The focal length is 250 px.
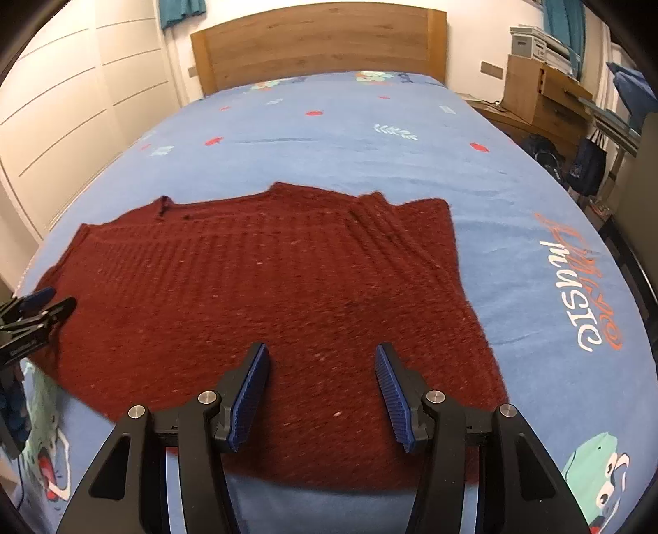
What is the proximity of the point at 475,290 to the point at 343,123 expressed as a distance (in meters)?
0.435

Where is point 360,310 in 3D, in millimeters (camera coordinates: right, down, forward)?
(20, 16, 143)

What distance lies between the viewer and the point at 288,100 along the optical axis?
0.654 m

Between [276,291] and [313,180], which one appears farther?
[313,180]

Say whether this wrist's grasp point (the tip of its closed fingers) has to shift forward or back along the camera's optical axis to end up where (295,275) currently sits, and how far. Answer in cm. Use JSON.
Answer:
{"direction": "forward", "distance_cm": 3.8}

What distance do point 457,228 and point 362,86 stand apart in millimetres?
892

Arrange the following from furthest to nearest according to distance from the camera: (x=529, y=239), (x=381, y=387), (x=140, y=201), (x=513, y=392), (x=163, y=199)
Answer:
1. (x=140, y=201)
2. (x=163, y=199)
3. (x=529, y=239)
4. (x=513, y=392)
5. (x=381, y=387)

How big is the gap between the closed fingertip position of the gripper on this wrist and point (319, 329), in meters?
0.013

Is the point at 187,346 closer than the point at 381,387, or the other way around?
the point at 381,387

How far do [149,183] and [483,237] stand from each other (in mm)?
532

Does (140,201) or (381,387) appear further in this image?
(140,201)

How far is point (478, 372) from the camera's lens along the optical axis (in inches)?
4.28

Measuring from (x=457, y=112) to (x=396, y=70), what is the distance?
84.7 centimetres

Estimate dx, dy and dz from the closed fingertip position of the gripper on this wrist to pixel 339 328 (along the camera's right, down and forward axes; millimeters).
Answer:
(7, -11, 6)

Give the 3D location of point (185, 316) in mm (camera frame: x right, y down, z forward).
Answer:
(-91, 23, 148)

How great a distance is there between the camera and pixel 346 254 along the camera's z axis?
0.585 feet

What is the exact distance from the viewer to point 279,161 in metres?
0.347

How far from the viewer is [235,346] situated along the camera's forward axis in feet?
0.434

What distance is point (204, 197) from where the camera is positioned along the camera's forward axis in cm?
30.1

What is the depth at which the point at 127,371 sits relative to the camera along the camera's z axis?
0.402 ft

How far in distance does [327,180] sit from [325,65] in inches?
54.40

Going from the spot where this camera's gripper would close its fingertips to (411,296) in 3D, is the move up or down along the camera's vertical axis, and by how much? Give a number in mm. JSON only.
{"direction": "up", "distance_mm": 28}

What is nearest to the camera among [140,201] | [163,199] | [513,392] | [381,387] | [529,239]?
[381,387]

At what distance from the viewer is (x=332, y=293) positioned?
0.504 ft

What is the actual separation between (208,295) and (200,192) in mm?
224

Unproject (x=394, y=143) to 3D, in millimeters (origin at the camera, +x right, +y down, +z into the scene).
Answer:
(120, -237, 378)

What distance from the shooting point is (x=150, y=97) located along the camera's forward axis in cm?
102.2
